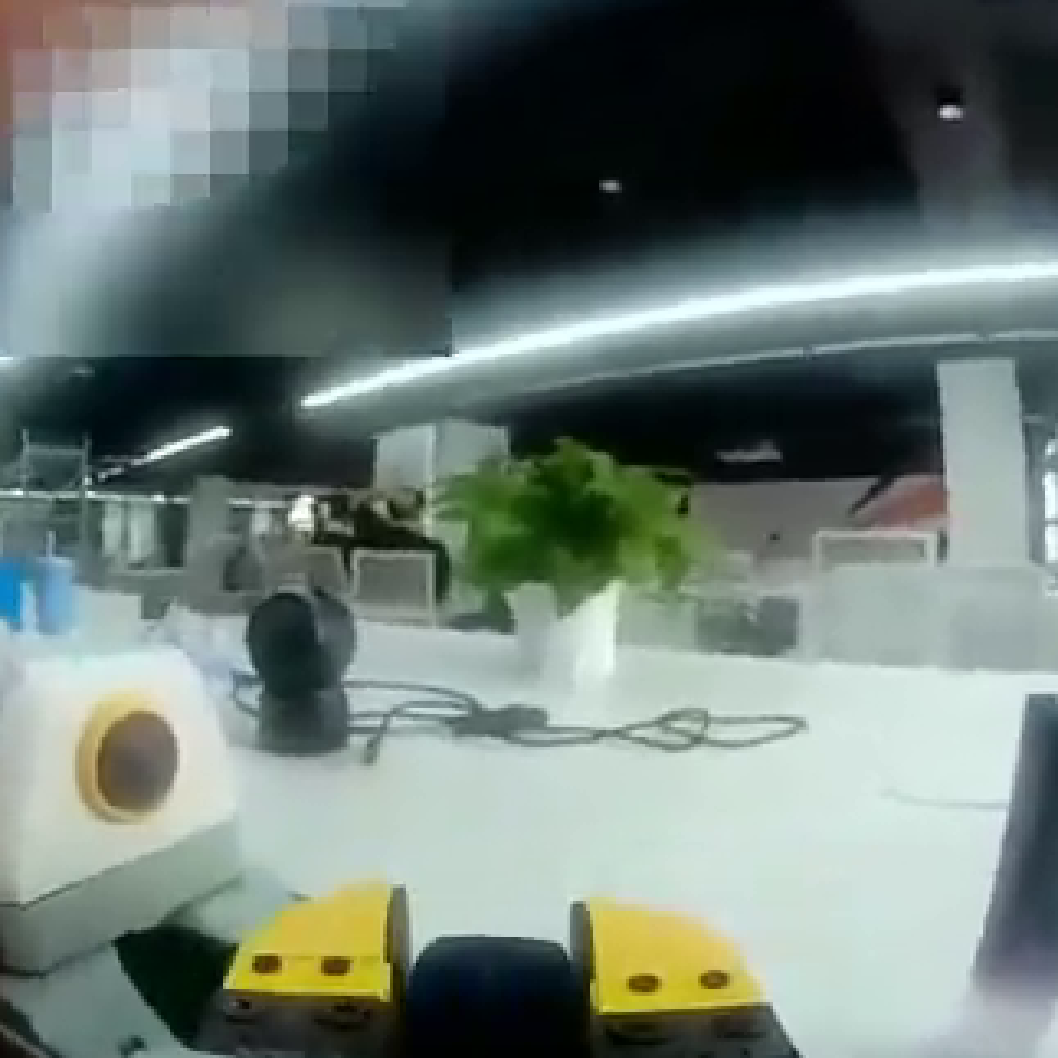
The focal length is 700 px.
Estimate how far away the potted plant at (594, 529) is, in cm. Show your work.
True size ~ 26.6 cm
Opposite edges: (503, 595), (670, 475)
Apparent size = sqrt((670 - 503)**2 + (595 - 475)**2) = 206 px
Distance from the camera = focal length * true size / apparent size = 700 * 26.6 / 206 = 90.4 cm
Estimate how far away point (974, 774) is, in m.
0.426
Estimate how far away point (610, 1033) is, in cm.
6.7
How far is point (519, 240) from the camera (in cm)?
325.4
